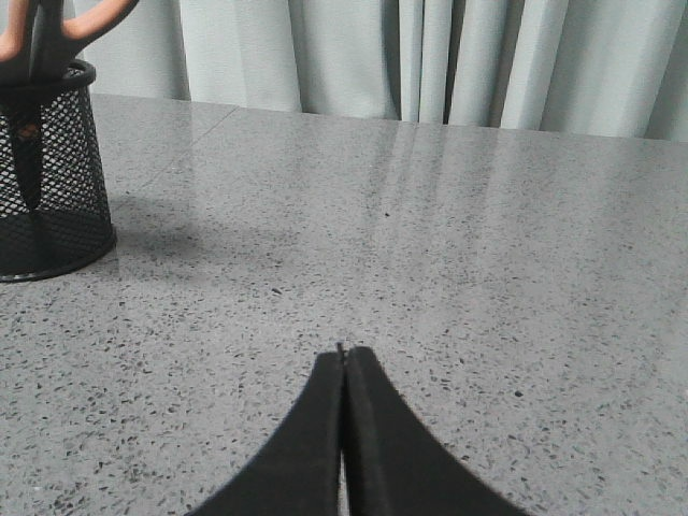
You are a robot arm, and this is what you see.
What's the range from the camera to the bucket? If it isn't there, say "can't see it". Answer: The depth is 25.5 centimetres.
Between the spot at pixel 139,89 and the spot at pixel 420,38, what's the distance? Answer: Estimated: 32.7 centimetres.
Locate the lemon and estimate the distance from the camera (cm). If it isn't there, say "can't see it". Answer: can't see it
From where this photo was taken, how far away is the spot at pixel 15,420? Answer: I'd say 19.3 centimetres.
